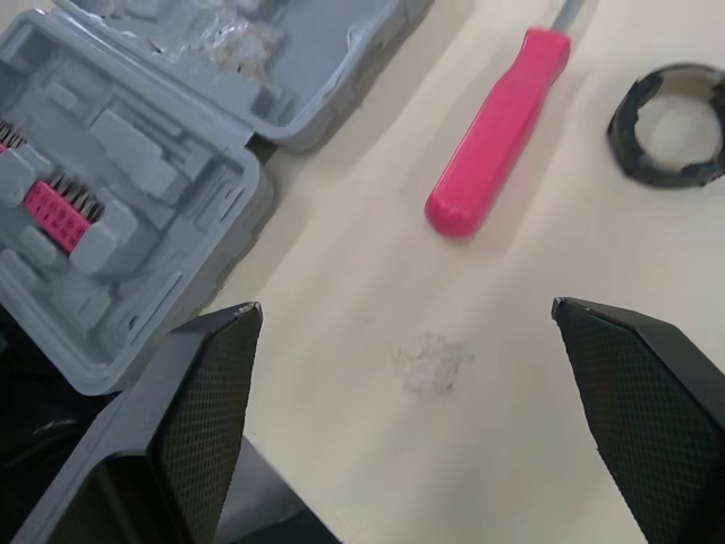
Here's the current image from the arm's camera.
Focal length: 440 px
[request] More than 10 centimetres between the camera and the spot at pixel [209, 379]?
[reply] No.
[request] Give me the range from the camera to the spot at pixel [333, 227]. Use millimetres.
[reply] It's about 186 millimetres away.
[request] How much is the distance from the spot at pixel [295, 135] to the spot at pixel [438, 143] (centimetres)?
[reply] 6 centimetres or so.
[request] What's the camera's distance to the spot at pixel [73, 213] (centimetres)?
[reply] The camera is 20 centimetres from the spot at pixel [73, 213].
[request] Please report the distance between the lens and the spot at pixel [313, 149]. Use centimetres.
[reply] 20 centimetres.
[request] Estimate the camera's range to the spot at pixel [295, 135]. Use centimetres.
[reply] Its depth is about 18 centimetres.
